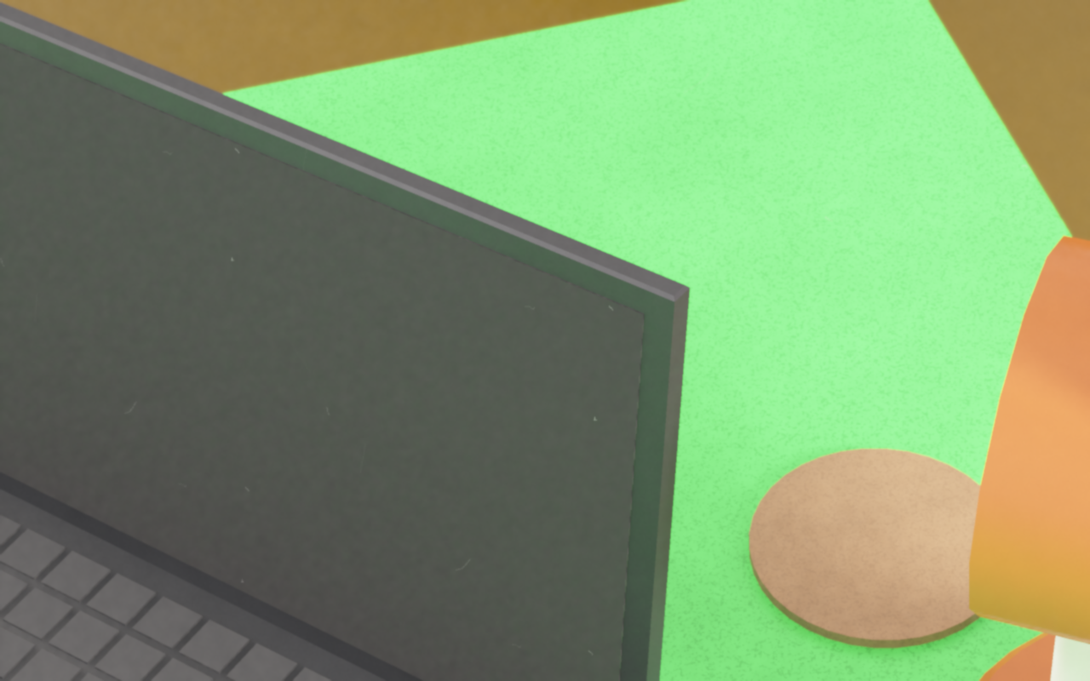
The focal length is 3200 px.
<question>How far is pixel (810, 552) from the coaster located at (869, 547)?</question>
<answer>19 mm.</answer>
<question>what's the real distance pixel (122, 229) to pixel (189, 483)</question>
<answer>92 mm.</answer>
<question>what's the real distance pixel (1035, 241) to pixel (868, 557)</question>
<answer>173 mm.</answer>
<question>How much distance separates the camera from the coaster located at (869, 547)?</question>
<answer>1051 mm.</answer>
<question>Compared with pixel (122, 229), is pixel (1035, 241) closer to the camera? Reply YES or NO.</question>
<answer>NO.</answer>
